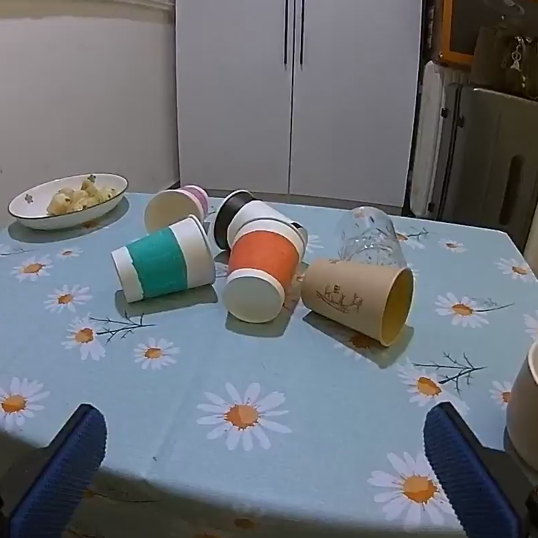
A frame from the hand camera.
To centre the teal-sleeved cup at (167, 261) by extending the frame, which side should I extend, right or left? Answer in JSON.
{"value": "left"}
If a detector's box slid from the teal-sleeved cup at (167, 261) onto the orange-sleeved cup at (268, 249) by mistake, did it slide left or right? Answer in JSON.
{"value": "right"}
